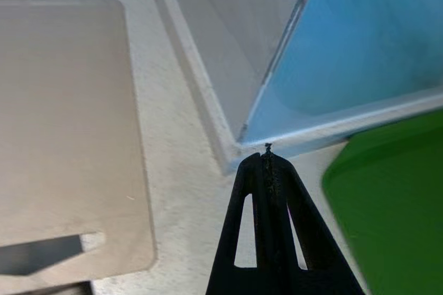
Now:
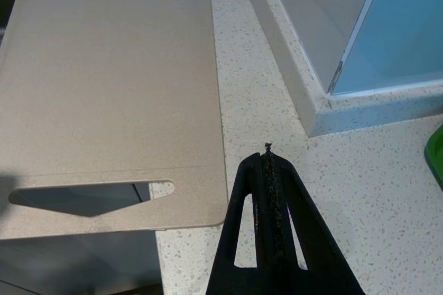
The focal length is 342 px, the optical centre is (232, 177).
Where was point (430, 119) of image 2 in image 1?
[326, 150]
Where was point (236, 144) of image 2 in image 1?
[159, 189]
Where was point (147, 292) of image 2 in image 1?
hidden
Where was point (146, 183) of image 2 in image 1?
[77, 236]
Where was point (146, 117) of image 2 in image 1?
[71, 167]
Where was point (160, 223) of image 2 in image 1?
[95, 273]
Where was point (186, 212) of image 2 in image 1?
[118, 260]
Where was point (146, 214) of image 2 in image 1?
[80, 266]
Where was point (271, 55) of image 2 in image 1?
[189, 92]
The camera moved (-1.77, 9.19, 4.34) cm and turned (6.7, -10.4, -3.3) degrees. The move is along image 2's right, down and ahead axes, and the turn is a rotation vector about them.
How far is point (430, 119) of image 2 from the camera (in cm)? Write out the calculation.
Same point in image 1: (326, 150)
Lens distortion: small
With the camera's turn undone = (326, 150) rotated by (-6.7, 10.4, 3.3) degrees = (397, 197)
Shift in y = 197 - 119 = 78 px
Pixels from centre = 197 - 177 = 20 px
Depth = (focal length * move down - pixels from centre * move ahead) / shift = (342 * 9.19 - 20 * 4.34) / 78 = (3142.98 - 86.8) / 78 = 3056.18 / 78 = 39.2 cm
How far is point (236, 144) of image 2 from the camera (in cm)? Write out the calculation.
Same point in image 1: (159, 189)
Lens distortion: small
With the camera's turn undone = (159, 189) rotated by (-6.7, 10.4, 3.3) degrees = (220, 226)
Shift in y = 226 - 144 = 82 px
Pixels from centre = 226 - 177 = 49 px
Depth = (focal length * move down - pixels from centre * move ahead) / shift = (342 * 9.19 - 49 * 4.34) / 82 = (3142.98 - 212.66) / 82 = 2930.32 / 82 = 35.7 cm
